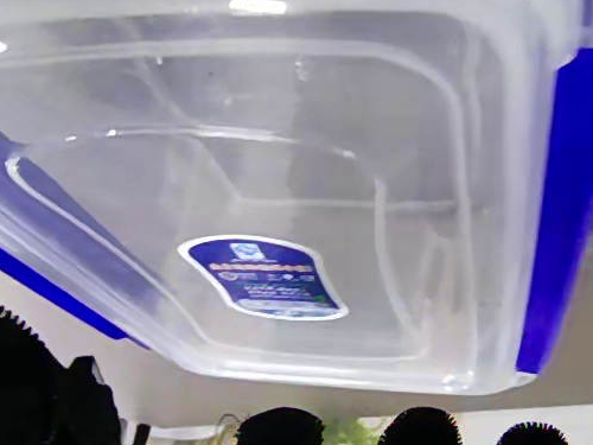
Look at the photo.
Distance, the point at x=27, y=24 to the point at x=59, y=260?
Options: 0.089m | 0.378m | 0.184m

0.089m

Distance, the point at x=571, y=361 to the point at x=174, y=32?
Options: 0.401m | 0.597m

0.401m

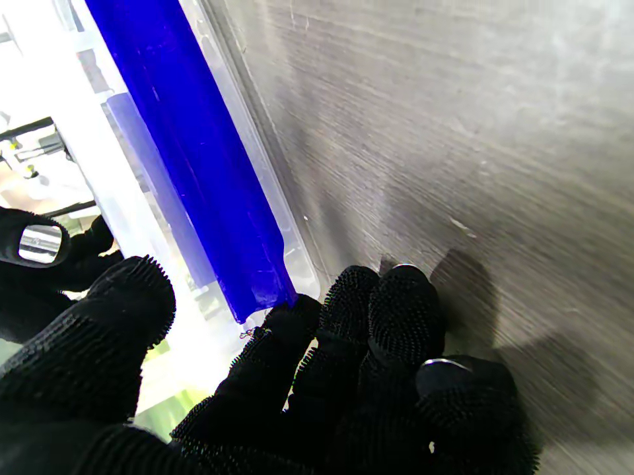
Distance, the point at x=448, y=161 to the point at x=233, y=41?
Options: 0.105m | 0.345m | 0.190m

0.105m

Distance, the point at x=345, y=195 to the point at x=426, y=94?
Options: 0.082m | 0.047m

0.047m

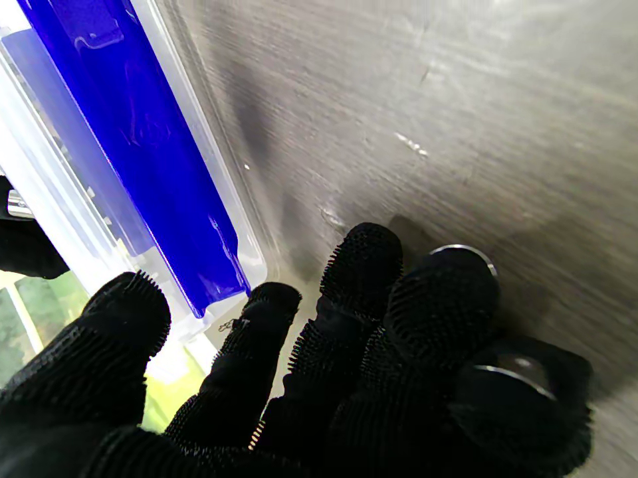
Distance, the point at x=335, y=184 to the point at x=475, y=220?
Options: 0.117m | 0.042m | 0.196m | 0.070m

0.042m

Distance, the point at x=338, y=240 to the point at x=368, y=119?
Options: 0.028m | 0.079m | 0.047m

0.047m

